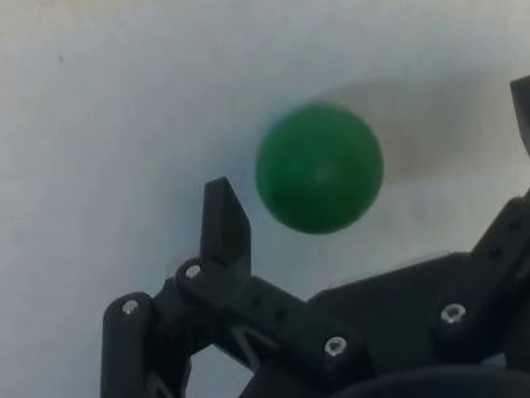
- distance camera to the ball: 26 cm
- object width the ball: 4 cm
